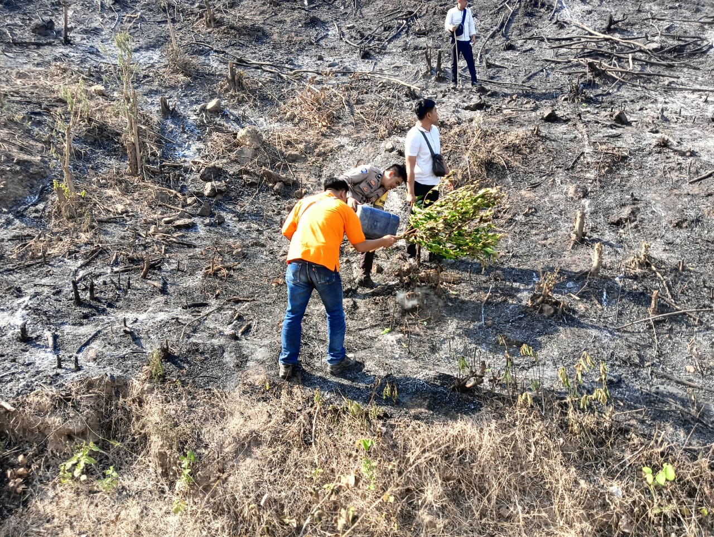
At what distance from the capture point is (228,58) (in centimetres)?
957

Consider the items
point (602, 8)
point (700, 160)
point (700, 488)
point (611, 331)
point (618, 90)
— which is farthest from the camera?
point (602, 8)

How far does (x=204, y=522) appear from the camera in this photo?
398 cm

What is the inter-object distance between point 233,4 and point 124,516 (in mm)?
9563

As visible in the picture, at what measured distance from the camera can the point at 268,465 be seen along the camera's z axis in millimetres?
4188

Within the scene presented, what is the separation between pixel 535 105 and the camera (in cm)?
820

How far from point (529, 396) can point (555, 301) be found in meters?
1.16

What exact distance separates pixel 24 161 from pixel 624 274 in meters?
6.61

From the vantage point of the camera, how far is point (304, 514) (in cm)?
402

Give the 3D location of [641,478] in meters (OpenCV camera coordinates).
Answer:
(1.98, 1.46, 4.08)

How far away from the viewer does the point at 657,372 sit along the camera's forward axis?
15.4 feet

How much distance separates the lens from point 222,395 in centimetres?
459

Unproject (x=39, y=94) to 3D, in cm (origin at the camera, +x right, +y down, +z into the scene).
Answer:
(-428, -235, 792)

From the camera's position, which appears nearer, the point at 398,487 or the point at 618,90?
the point at 398,487

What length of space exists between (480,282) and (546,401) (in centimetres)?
154

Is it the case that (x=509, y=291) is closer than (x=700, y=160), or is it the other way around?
(x=509, y=291)

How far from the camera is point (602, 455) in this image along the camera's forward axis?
4.20m

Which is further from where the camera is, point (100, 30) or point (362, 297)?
point (100, 30)

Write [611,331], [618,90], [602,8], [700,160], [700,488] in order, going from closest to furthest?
[700,488]
[611,331]
[700,160]
[618,90]
[602,8]

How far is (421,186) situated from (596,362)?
7.16 feet

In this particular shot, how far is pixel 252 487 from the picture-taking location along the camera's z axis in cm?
409

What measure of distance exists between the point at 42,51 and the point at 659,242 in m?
9.10

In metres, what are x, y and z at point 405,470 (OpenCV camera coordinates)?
(0.34, 1.41, 4.11)
